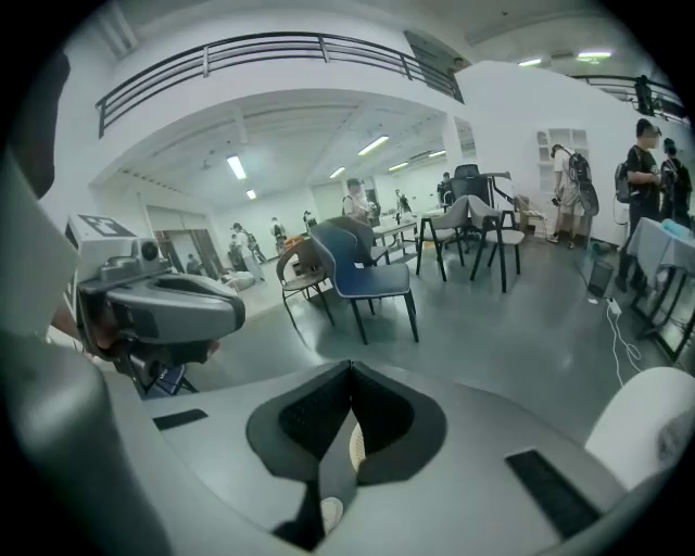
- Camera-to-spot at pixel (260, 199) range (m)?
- 4.50 metres.
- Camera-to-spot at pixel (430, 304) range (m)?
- 1.34 metres.
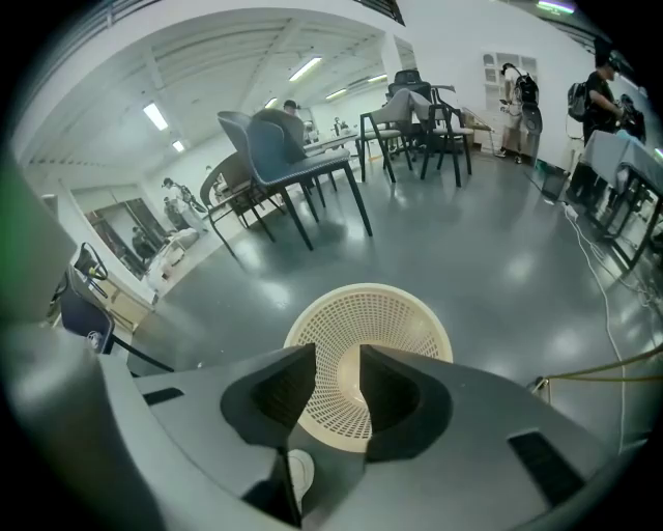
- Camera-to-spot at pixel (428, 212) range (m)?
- 0.89 metres.
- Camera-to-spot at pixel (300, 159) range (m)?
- 0.96 metres.
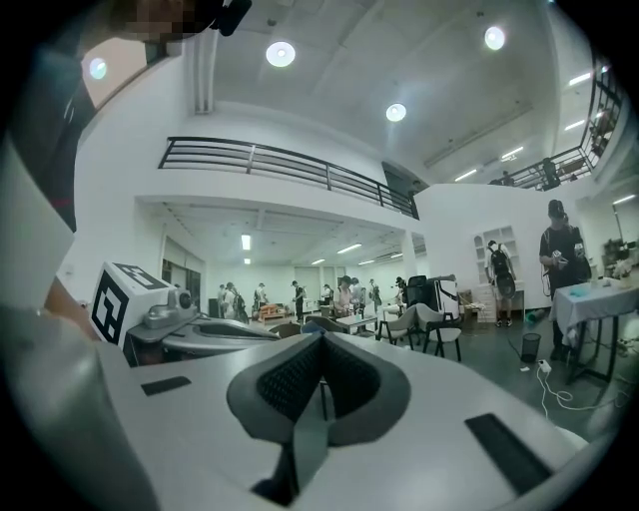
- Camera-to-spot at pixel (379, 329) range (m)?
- 1.79 metres.
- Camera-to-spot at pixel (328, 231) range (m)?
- 4.09 metres.
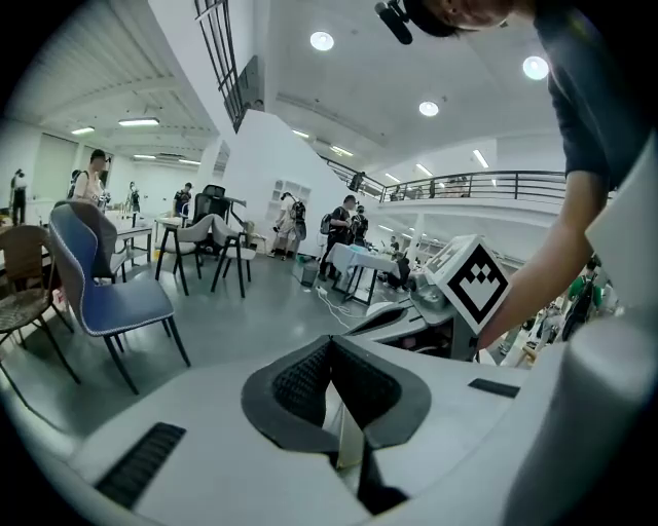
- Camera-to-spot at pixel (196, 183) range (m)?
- 2.52 metres.
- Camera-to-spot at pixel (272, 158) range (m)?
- 3.65 metres.
